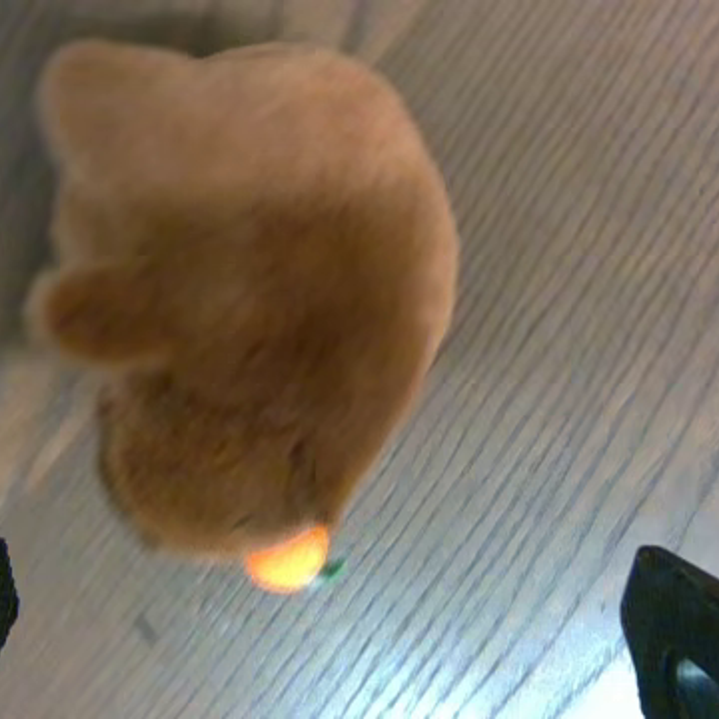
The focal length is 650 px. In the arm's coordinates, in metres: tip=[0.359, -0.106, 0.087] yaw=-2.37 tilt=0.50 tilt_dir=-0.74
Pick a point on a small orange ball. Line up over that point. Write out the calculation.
Small orange ball: pixel (282, 568)
Spot straight below the gripper: (316, 534)
Error right in the picture ~ -0.008 m
Error up in the picture ~ -0.013 m
Picture right, in the arm's axes = (cos(yaw), sin(yaw)) = (cos(-2.37), sin(-2.37)) = (-0.717, -0.697)
Picture up, in the arm's axes = (-sin(yaw), cos(yaw)) = (0.697, -0.717)
Move = error right * picture right + error up * picture up = -0.008 * (-0.717, -0.697) + (-0.013) * (0.697, -0.717) = (-0.003, 0.015) m
Goal = tip + move = (0.359, -0.106) + (-0.003, 0.015) = (0.356, -0.091) m
Distance to move = sqrt((-0.003)**2 + 0.015**2) = 0.015 m
Lined up to begin with (within 0.02 m)? 0.015 < 0.02, so yes
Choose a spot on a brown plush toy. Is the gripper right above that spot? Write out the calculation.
Brown plush toy: pixel (246, 288)
Spot straight below the gripper: (316, 534)
Error right in the picture ~ -0.013 m
Error up in the picture ~ 0.049 m
Picture right, in the arm's axes = (cos(yaw), sin(yaw)) = (cos(-2.37), sin(-2.37)) = (-0.717, -0.697)
Picture up, in the arm's axes = (-sin(yaw), cos(yaw)) = (0.697, -0.717)
Move = error right * picture right + error up * picture up = -0.013 * (-0.717, -0.697) + 0.049 * (0.697, -0.717) = (0.043, -0.026) m
Goal = tip + move = (0.359, -0.106) + (0.043, -0.026) = (0.402, -0.132) m
Distance to move = sqrt(0.043**2 + (-0.026)**2) = 0.050 m
Lined up (within 0.02 m)? 0.050 >= 0.02, so no
